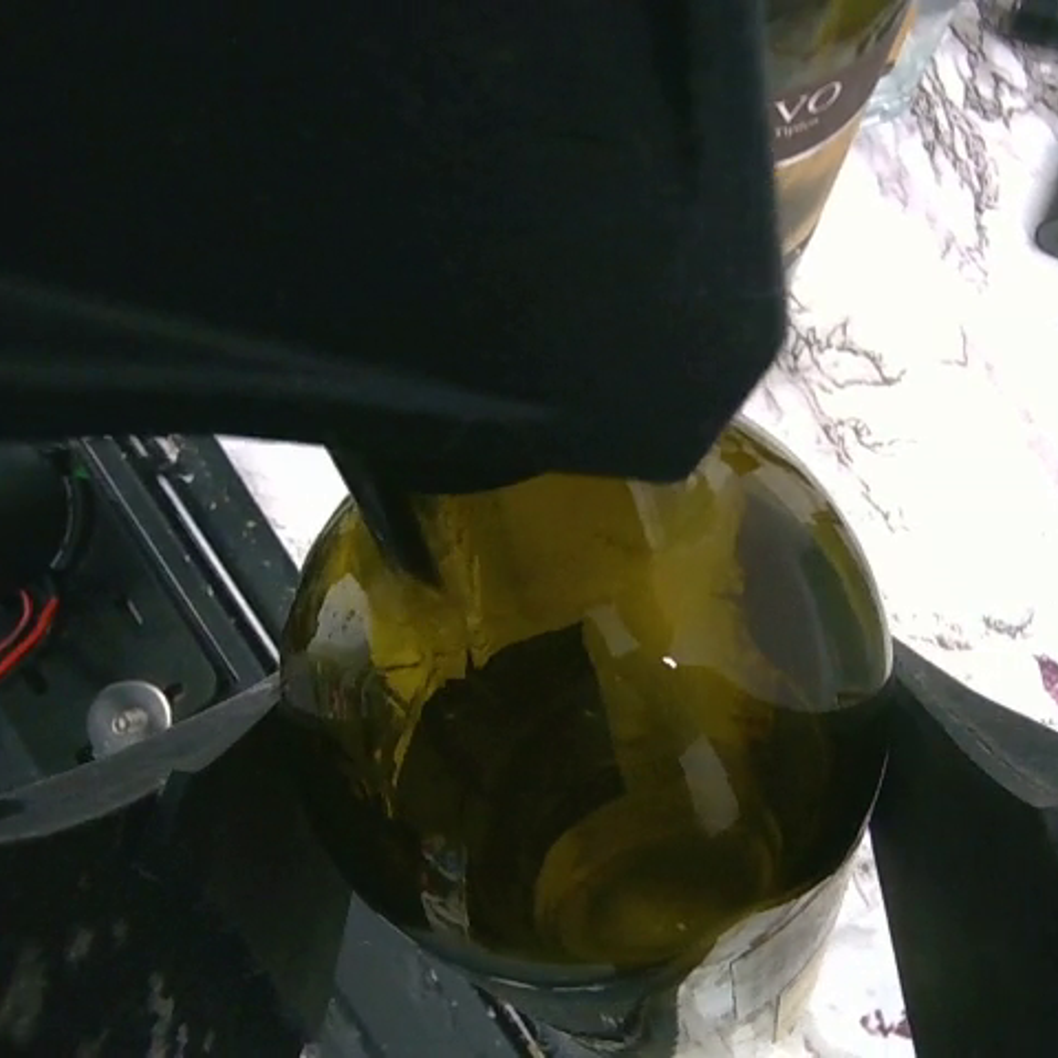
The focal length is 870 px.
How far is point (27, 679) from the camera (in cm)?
31.2
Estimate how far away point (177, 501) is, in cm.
32.3
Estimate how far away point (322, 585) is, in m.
0.097
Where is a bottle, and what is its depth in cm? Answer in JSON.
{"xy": [585, 750], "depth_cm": 8.6}
